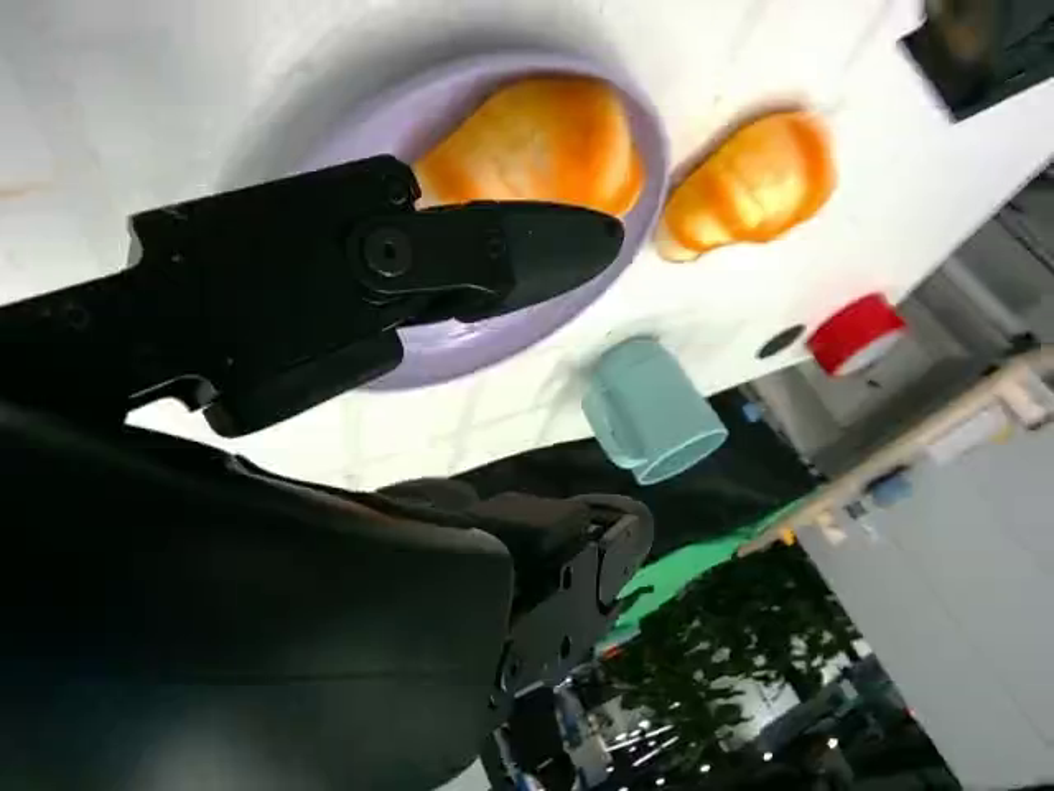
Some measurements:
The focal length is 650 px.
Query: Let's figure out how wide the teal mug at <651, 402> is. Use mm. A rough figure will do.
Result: 93 mm
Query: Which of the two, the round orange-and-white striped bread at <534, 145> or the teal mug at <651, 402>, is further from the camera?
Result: The teal mug
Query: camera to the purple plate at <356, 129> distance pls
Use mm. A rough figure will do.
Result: 214 mm
